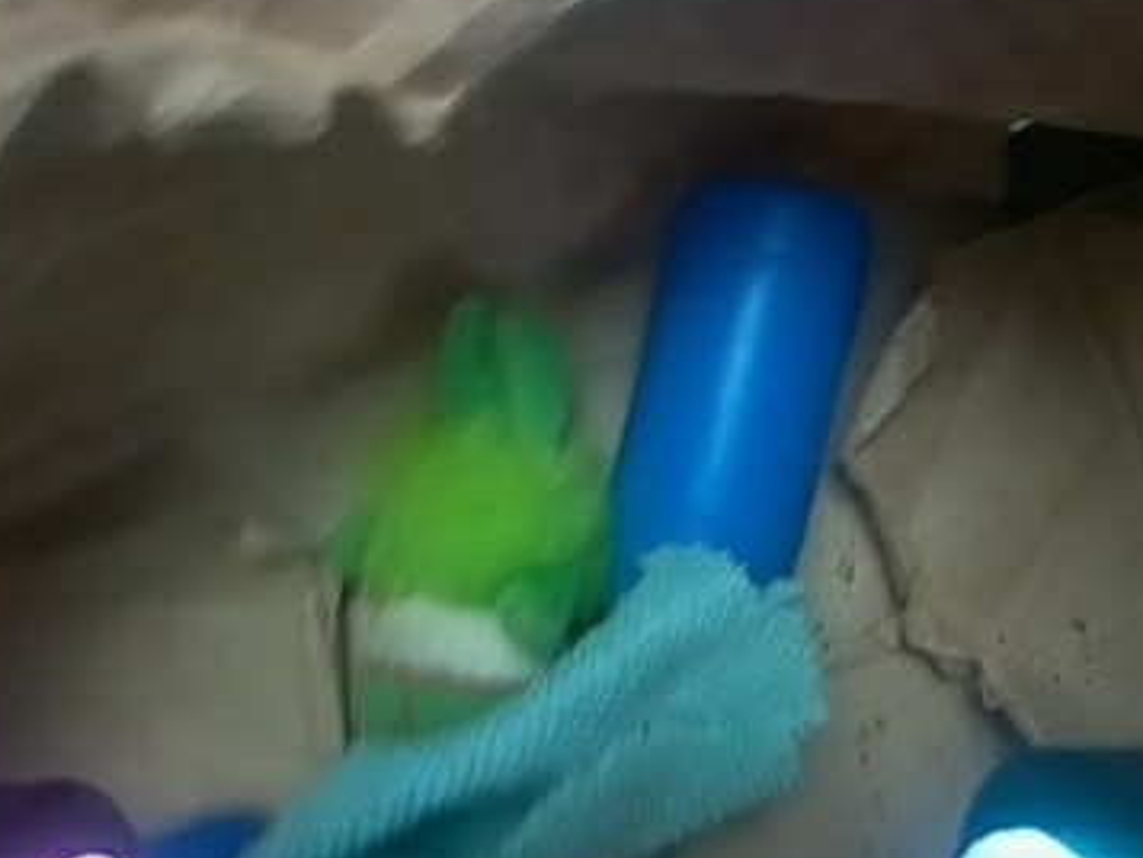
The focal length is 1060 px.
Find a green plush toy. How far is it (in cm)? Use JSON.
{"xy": [469, 552], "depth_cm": 16.9}
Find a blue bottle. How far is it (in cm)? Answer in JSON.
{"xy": [770, 257], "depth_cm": 17.0}
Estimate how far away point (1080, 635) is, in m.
0.192
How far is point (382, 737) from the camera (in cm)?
17.0
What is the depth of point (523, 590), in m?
0.167
